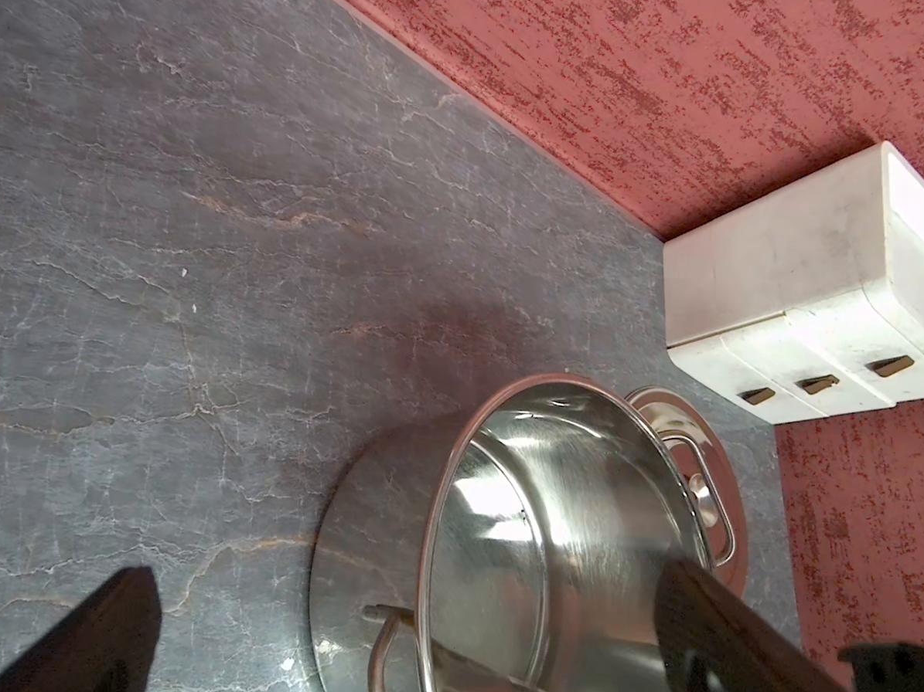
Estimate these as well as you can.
Q1. How far into the scene is the pot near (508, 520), counting from the camera? Tell me briefly.
A1. 19.6 inches, roughly.

Q2. Is the pot left or right of the gripper, and by how much? Tell me briefly.
A2. About 3.8 inches right.

